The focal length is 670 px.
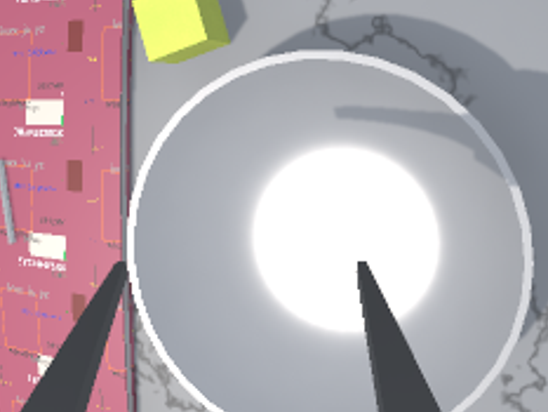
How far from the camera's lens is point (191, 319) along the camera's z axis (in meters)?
0.266

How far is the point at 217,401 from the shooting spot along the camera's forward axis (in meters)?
0.254

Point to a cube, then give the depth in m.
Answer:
(179, 22), 0.248 m

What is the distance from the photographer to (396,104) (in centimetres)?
23.2

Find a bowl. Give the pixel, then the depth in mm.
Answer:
(292, 234), 271 mm

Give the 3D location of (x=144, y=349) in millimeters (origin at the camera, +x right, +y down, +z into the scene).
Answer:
(-61, 67, 306)

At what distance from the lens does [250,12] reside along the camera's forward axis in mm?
266

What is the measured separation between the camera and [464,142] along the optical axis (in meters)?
0.220

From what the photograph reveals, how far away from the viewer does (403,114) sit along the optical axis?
0.234 meters

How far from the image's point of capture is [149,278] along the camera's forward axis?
10.11 inches

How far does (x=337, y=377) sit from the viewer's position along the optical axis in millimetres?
264

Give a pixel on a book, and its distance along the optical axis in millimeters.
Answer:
(64, 187), 294 millimeters
